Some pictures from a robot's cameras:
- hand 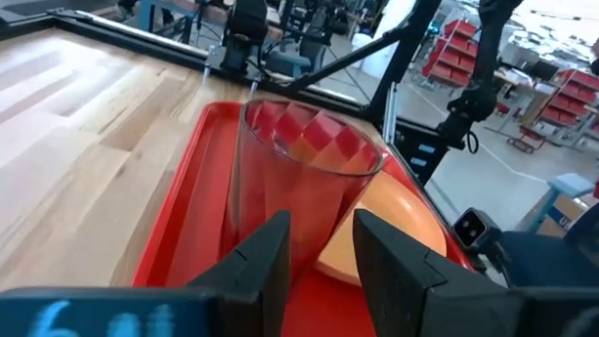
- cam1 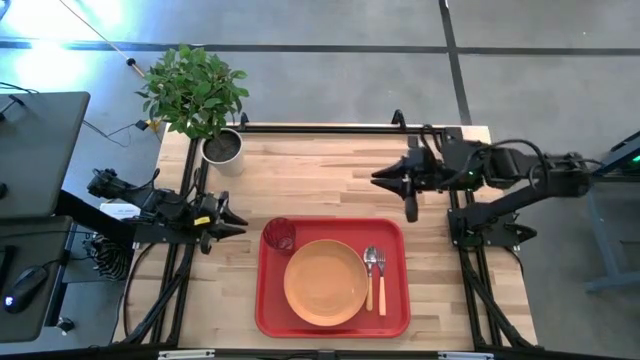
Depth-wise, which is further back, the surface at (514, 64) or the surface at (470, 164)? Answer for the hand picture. surface at (514, 64)
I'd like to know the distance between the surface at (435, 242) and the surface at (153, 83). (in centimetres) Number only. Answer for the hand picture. 52.9
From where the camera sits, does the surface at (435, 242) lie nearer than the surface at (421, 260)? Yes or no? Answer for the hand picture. No
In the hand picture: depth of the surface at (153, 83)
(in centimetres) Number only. 57.3
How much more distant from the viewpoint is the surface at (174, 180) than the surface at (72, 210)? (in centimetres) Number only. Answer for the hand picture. 4.7
